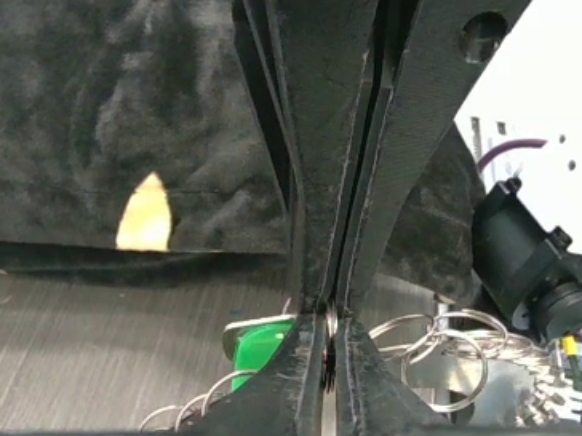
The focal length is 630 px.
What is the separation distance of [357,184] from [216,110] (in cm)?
26.7

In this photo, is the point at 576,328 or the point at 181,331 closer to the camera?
the point at 576,328

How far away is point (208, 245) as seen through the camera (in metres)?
0.38

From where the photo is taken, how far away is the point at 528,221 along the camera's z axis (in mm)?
366

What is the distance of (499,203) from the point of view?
1.238 feet

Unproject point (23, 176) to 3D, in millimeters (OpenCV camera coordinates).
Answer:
(-155, -24, 377)

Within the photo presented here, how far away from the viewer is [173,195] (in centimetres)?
39.3

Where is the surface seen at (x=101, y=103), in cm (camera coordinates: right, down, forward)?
(-10.9, -6.6, 37.5)

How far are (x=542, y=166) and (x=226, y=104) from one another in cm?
19.1

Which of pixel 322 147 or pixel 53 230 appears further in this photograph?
pixel 53 230

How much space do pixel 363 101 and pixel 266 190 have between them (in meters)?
0.26

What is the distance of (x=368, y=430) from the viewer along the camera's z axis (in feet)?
0.26

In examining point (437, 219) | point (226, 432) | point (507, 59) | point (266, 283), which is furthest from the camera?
point (507, 59)

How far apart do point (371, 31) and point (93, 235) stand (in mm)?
321

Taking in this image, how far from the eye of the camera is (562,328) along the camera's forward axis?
1.228ft

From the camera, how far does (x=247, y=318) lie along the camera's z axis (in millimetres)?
481

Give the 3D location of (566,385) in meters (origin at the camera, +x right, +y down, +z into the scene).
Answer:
(0.209, 0.127, 0.454)

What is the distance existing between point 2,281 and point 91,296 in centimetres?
6.7

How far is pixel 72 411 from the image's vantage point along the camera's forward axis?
40.8cm

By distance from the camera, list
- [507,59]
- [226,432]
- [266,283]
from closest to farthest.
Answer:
1. [226,432]
2. [266,283]
3. [507,59]

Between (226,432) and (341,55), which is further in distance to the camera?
(341,55)

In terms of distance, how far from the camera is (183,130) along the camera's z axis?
0.38m

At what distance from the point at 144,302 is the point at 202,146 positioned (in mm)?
150
